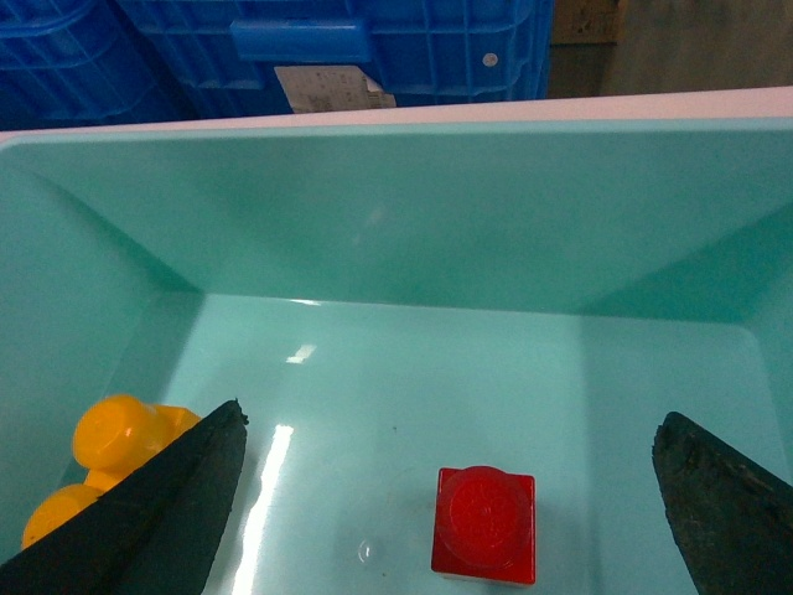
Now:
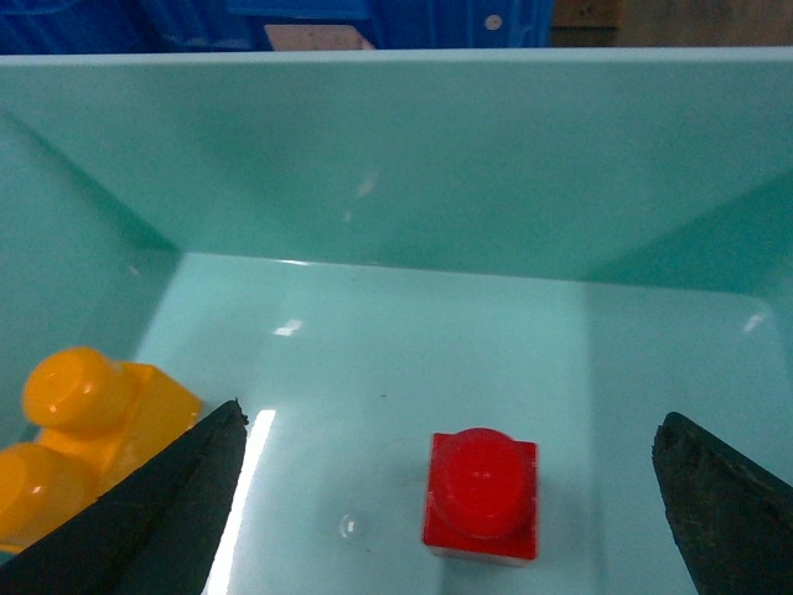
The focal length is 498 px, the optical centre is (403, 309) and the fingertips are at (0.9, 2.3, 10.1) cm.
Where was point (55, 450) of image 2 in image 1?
[101, 489]
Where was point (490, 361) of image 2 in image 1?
[493, 394]
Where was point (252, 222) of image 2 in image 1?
[266, 265]
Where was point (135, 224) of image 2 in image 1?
[160, 270]
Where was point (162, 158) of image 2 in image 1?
[181, 213]
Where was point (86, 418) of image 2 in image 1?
[128, 460]
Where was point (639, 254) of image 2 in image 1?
[632, 289]
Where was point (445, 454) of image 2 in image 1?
[449, 490]
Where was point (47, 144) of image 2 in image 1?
[81, 203]
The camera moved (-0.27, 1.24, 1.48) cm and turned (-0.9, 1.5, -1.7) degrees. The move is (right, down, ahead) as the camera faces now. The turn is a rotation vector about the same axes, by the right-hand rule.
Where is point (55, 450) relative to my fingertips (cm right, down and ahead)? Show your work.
Same point in image 1: (101, 489)
Lens distortion: small
With the camera's turn undone = (101, 489) rotated by (0.9, -1.5, 1.7) degrees = (79, 474)
Shift in x = 79 - 55 = 24 px
Pixels from centre = 79 - 403 = -324 px
Depth = (focal length * move right - pixels from centre * move ahead) / shift = (498 * (-0.27) - (-324) * 1.48) / 24 = (-134.46 - (-479.52)) / 24 = 345.06 / 24 = 14.4 cm
Right of the camera = (x - centre x) * depth / focal length = (55 - 403) * 14.4 / 498 = -10.1 cm
Down from the camera = (y - centre y) * depth / focal length = (450 - 309) * 14.4 / 498 = 4.1 cm
From the fingertips = (right, down, depth) - fingertips = (-10.1, 4.1, 14.4) - (0.9, 2.3, 10.1) = (-11.0, 1.8, 4.3) cm
Is that point where the fingertips would close? no
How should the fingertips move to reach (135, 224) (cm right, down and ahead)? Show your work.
Same point in image 1: (160, 270)
Lens distortion: small
With the camera's turn undone = (160, 270) rotated by (0.9, -1.5, 1.7) degrees = (145, 254)
Shift in y = 254 - 224 = 30 px
Pixels from centre = 254 - 309 = -55 px
Depth = (focal length * move down - pixels from centre * move ahead) / shift = (498 * 1.24 - (-55) * 1.48) / 30 = (617.52 - (-81.4)) / 30 = 698.92 / 30 = 23.3 cm
Right of the camera = (x - centre x) * depth / focal length = (135 - 403) * 23.3 / 498 = -12.5 cm
Down from the camera = (y - centre y) * depth / focal length = (224 - 309) * 23.3 / 498 = -4.0 cm
From the fingertips = (right, down, depth) - fingertips = (-12.5, -4.0, 23.3) - (0.9, 2.3, 10.1) = (-13.4, -6.3, 13.2) cm
Is that point where the fingertips would close? no
